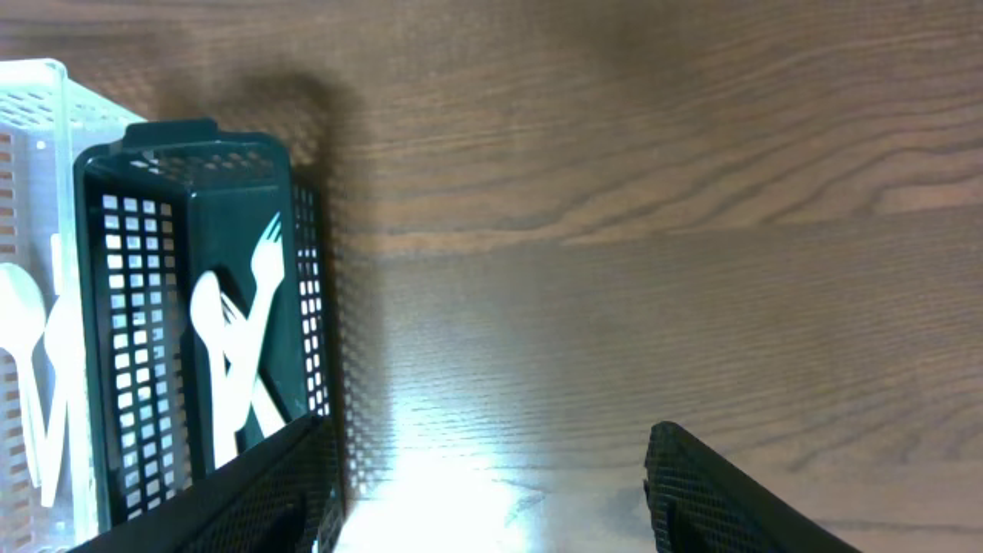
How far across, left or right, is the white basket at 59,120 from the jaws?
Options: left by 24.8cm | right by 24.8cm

left by 24.8cm

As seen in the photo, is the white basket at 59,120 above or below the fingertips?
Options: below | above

above

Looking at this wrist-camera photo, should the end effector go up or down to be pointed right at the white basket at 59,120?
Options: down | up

up

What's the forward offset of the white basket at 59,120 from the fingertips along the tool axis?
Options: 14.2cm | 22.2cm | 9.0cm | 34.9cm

22.2cm

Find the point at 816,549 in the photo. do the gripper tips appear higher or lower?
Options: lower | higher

higher

